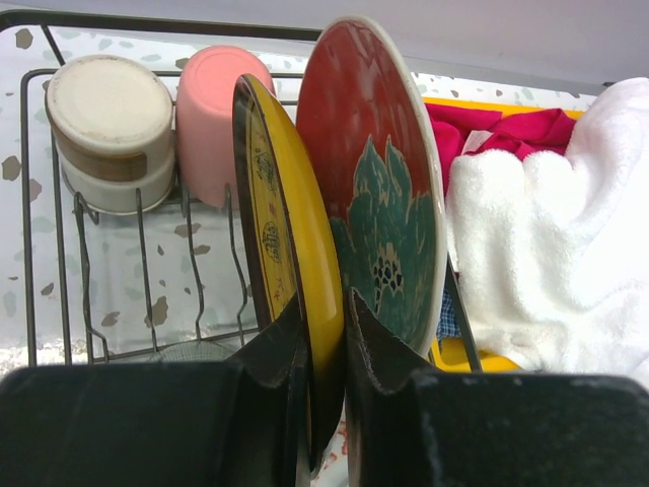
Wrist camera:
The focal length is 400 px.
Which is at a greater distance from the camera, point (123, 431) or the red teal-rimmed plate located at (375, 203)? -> The red teal-rimmed plate located at (375, 203).
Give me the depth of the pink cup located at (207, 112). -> 23.0 cm.
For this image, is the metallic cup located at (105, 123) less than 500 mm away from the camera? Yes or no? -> Yes.
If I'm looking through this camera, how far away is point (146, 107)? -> 23.3 cm.
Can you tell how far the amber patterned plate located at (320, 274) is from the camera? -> 10.4 cm.
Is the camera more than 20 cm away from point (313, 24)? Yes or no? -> Yes.
